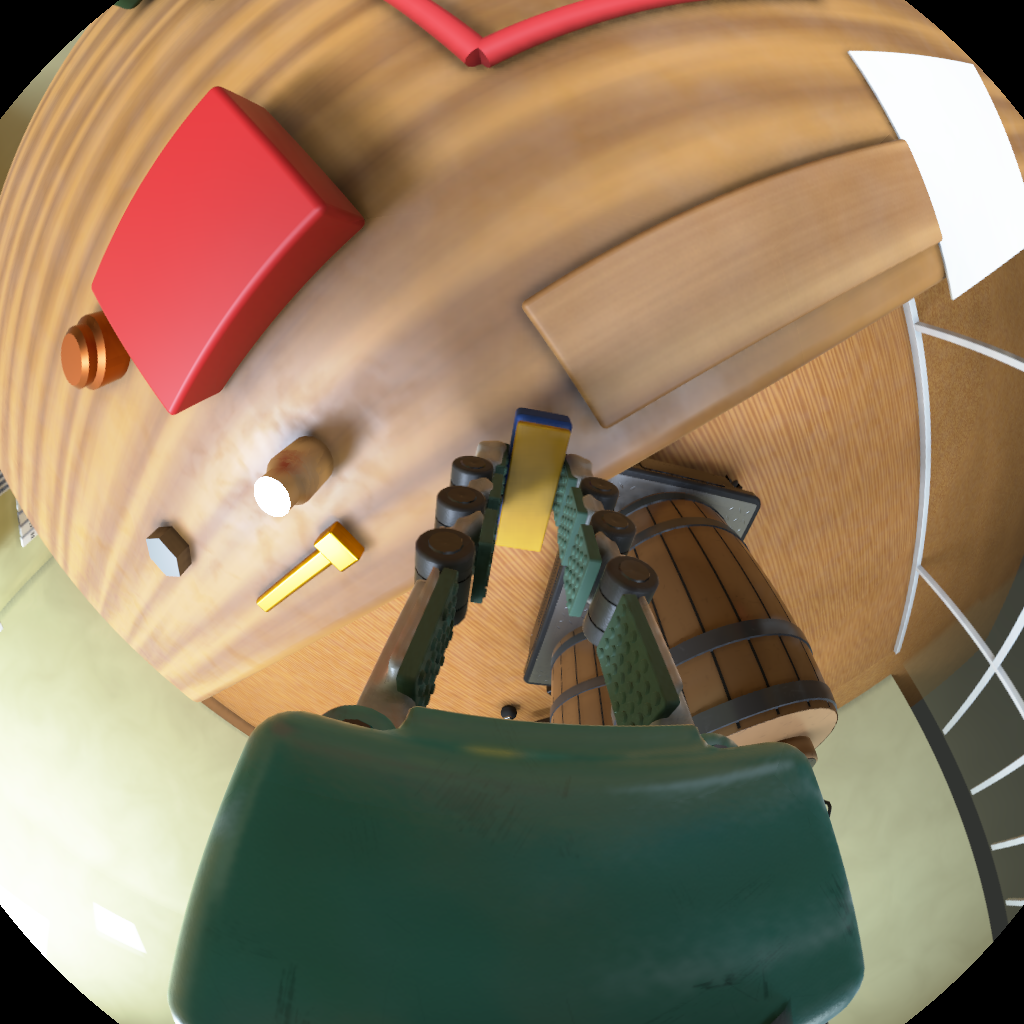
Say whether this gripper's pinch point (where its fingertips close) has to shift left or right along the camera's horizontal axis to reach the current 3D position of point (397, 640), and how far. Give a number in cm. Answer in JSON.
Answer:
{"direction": "left", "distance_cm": 3.1}

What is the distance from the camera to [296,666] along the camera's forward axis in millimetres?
1570

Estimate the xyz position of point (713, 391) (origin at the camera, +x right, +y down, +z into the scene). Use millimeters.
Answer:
(102, -61, 172)

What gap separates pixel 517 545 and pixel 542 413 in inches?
2.24

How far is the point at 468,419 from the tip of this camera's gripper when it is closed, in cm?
6.0

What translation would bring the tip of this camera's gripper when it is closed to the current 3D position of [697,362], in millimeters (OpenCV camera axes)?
(77, -60, 5)

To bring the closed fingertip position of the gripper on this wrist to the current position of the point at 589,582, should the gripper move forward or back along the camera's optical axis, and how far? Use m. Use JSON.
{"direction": "back", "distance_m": 0.046}

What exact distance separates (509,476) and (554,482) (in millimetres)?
18

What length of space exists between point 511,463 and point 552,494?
2.1 centimetres

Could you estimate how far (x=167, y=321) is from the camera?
11.3 centimetres

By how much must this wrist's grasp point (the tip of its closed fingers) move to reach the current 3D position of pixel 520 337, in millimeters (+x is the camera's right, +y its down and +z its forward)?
(-4, -72, 15)

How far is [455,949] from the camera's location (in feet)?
0.060

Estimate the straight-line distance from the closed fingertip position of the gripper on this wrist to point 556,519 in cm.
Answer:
1.5

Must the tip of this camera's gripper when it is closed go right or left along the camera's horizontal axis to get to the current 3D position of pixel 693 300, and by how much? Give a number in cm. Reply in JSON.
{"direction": "right", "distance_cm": 7.2}

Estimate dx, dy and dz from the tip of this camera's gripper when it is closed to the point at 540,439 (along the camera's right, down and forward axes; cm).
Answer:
(0.3, -1.9, -0.8)

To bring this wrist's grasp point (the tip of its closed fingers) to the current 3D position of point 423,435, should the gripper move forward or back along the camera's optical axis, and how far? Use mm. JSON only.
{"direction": "forward", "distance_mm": 42}

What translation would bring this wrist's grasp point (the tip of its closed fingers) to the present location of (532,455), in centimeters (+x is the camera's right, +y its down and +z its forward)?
(0.0, -1.4, -0.4)

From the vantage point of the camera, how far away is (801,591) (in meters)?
1.227

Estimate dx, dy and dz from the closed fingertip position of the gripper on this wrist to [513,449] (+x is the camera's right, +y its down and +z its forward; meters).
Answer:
(-0.007, -0.016, -0.005)

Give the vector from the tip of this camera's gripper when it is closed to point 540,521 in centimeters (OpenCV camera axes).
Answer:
(0.4, 1.1, 1.1)
